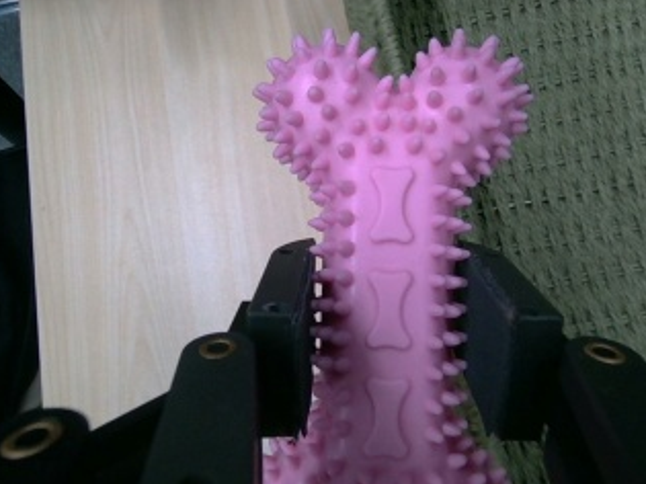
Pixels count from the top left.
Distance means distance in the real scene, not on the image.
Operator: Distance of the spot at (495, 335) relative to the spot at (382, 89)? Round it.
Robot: 4 cm
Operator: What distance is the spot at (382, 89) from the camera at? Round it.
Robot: 7 cm
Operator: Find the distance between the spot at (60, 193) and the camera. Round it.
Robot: 32 cm
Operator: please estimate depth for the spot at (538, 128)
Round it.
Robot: 27 cm
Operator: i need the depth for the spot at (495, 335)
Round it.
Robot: 7 cm
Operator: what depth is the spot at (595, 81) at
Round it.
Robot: 27 cm
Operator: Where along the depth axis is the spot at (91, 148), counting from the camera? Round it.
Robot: 32 cm
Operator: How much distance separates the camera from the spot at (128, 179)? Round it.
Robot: 31 cm
